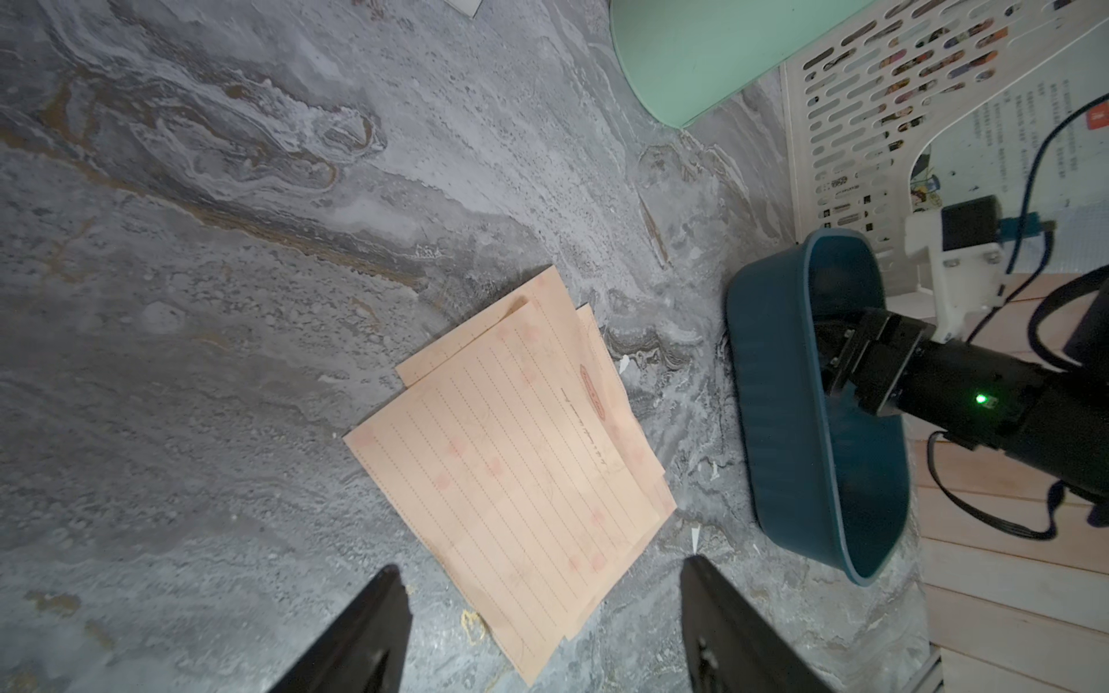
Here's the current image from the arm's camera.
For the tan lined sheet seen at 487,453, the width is 4.2 in.
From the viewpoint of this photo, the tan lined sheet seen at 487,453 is 7.4 in away.
